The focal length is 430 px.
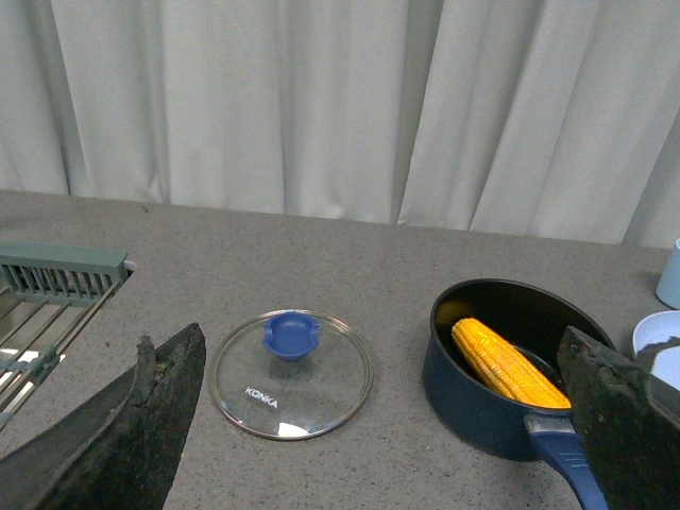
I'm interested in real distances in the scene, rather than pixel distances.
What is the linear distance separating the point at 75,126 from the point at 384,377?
25.67 inches

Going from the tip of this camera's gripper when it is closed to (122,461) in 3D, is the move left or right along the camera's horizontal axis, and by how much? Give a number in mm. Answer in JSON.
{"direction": "left", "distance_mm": 45}

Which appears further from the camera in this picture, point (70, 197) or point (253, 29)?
point (70, 197)

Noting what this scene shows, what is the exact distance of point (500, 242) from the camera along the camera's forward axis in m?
0.708

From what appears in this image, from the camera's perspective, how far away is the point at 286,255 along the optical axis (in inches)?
24.98

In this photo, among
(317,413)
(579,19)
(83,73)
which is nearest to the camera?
(317,413)

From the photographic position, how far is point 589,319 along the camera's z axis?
42.2 cm

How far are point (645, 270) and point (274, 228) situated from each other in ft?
1.955

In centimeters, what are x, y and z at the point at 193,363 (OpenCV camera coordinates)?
(-3.1, 2.2, 9.0)

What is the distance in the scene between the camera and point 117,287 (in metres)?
0.596

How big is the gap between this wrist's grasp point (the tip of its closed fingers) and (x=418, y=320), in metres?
0.444

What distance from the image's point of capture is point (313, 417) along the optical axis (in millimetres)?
404

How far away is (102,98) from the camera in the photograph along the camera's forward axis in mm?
651

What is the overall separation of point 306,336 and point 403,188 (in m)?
0.365

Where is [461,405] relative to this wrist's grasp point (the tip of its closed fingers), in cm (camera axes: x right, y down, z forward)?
(9.8, 10.9, 27.3)

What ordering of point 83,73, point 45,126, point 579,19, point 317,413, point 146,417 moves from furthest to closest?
point 45,126 → point 83,73 → point 579,19 → point 317,413 → point 146,417

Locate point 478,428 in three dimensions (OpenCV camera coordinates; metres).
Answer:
(0.123, 0.148, 0.373)

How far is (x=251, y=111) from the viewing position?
64.6 centimetres

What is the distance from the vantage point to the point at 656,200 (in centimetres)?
69.9

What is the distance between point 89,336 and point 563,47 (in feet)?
2.281

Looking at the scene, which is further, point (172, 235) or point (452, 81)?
point (172, 235)

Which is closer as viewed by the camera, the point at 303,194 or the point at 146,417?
the point at 146,417

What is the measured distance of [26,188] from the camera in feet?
2.479

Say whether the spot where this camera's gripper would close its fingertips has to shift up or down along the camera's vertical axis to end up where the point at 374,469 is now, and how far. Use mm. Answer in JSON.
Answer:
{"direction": "down", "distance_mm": 161}

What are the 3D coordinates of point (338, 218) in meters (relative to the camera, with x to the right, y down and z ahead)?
(-0.002, -0.075, 0.741)

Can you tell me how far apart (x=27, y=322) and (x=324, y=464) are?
1.555 feet

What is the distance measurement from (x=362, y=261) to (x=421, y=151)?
0.628ft
